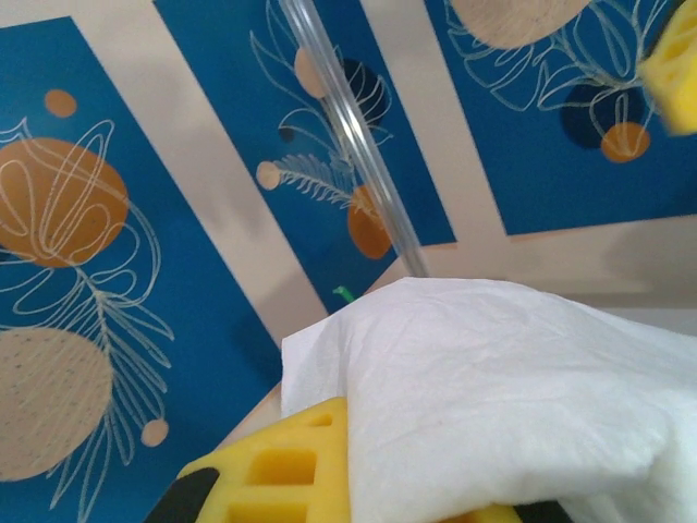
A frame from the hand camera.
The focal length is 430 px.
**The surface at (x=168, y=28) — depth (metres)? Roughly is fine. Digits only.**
0.65

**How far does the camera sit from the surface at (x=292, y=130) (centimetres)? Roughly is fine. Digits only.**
80

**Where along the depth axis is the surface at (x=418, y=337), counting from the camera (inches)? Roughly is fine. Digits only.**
4

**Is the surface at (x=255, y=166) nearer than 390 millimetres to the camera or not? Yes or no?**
No.

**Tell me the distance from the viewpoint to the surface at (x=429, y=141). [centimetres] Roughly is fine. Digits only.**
83

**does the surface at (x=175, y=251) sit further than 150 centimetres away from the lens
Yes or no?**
No.

